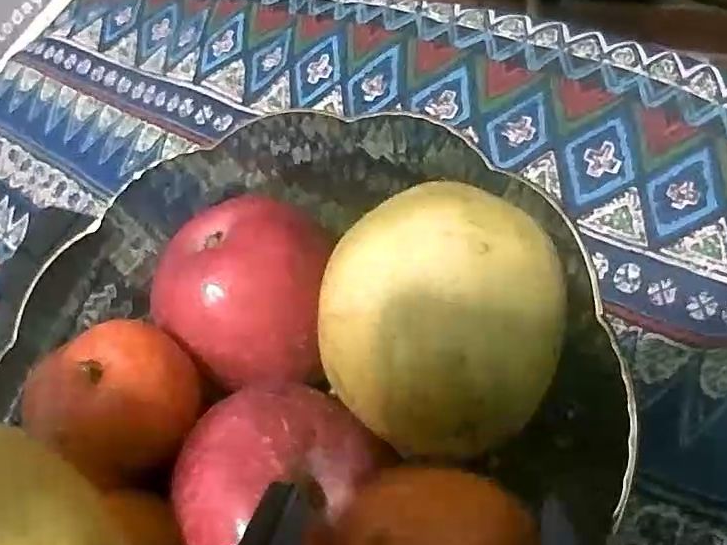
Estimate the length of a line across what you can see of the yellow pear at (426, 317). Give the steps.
True size ≈ 6.3 cm
Edge pixels: (319, 311), (565, 327)
Size in pixels = sqrt((565 - 319)^2 + (327 - 311)^2) = 247 px
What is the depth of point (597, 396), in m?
0.145
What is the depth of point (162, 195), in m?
0.244
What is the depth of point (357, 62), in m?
0.267
